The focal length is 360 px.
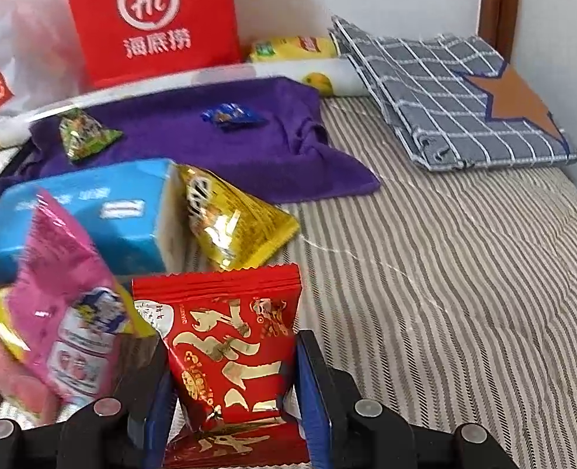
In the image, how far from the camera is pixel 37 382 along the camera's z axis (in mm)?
151

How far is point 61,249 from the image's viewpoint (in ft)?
0.523

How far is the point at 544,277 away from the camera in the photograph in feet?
0.755

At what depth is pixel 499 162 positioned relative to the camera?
0.319 meters

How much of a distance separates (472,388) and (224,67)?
440 mm

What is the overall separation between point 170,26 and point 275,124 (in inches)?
8.40

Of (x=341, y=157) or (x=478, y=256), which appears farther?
(x=341, y=157)

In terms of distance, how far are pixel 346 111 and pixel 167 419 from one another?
0.413 m

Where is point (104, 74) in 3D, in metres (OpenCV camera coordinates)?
(-0.260, -0.239, 0.438)

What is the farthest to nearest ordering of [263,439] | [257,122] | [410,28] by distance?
[410,28], [257,122], [263,439]

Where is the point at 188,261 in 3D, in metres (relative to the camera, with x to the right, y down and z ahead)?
(-0.070, 0.019, 0.245)

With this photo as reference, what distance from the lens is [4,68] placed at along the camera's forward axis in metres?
0.352

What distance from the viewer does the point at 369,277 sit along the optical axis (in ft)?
0.770

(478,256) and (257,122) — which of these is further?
(257,122)

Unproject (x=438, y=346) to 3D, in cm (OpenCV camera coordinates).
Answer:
(9.1, 6.4, 19.4)

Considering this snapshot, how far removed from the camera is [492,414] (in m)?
0.160

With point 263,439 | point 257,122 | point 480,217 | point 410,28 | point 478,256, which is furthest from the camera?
point 410,28

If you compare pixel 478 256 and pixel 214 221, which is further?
pixel 478 256

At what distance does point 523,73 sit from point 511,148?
0.321 m

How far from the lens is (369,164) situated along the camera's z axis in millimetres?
336

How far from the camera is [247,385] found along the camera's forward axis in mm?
92

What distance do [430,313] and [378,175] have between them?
15.2 cm

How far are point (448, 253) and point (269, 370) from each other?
20.1cm
